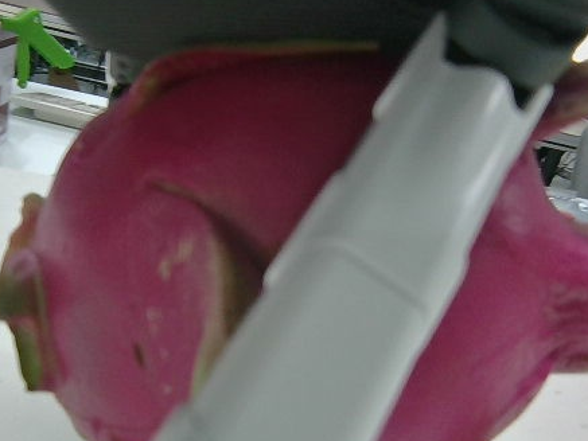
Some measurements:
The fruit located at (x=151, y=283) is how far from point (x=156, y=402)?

2.2 cm

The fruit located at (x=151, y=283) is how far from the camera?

9.9 cm

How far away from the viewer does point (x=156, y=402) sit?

10.5 cm

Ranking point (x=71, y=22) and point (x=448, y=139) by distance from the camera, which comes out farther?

point (x=71, y=22)

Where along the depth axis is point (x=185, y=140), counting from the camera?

9.5 cm

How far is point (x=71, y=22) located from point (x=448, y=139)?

6.0 cm

